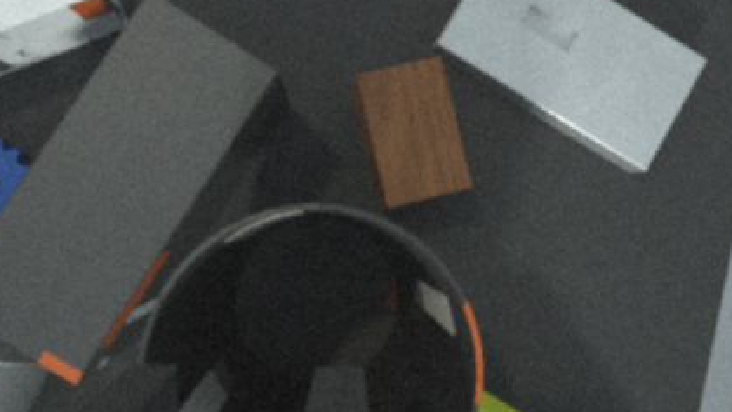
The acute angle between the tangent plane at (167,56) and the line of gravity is 90 deg.
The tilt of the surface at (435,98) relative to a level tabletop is 0 deg.
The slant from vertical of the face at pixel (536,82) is 90 deg.
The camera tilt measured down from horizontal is 86 deg.
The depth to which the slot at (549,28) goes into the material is 4 mm.
